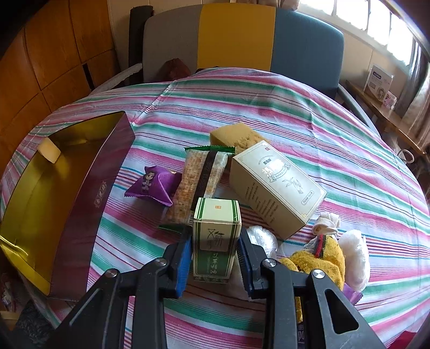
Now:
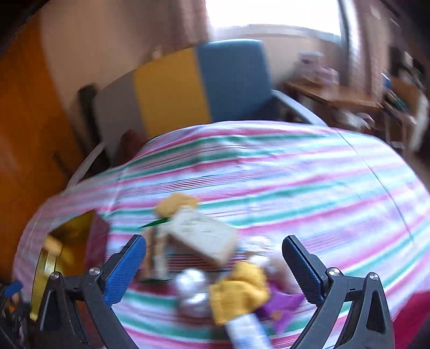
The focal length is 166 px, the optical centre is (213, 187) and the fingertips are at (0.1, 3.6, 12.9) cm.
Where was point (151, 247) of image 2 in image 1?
[196, 178]
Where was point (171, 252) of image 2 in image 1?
[217, 195]
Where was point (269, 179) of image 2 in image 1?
[337, 158]
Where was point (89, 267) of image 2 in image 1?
[88, 184]
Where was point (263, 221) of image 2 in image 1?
[330, 198]
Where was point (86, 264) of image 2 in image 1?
[87, 180]
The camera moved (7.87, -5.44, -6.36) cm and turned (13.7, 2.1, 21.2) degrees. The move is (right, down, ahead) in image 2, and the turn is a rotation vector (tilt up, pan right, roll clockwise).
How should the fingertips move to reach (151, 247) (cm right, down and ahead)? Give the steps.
Same point in image 1: (196, 178)
Lens distortion: too large to triangulate
Depth by eye ≈ 22.8 cm
Right of the camera ≈ -9.3 cm
Down from the camera ≈ 9.0 cm
Offset = (right, down, depth) - fingertips = (-9.3, 9.0, 22.8) - (0.1, 3.6, 12.9) = (-9.4, 5.4, 9.9) cm
Between the fingers? no
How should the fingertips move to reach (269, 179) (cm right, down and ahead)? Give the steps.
Same point in image 1: (337, 158)
Lens distortion: too large to triangulate
Depth by eye ≈ 32.0 cm
Right of the camera ≈ 11.3 cm
Down from the camera ≈ -1.7 cm
Offset = (right, down, depth) - fingertips = (11.3, -1.7, 32.0) - (0.1, 3.6, 12.9) = (11.2, -5.3, 19.1) cm
Between the fingers? no
